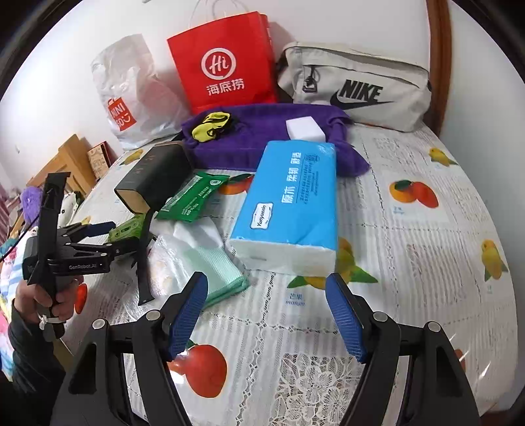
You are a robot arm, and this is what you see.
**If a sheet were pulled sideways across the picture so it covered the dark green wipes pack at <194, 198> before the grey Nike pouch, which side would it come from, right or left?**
left

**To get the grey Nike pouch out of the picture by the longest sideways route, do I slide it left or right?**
left

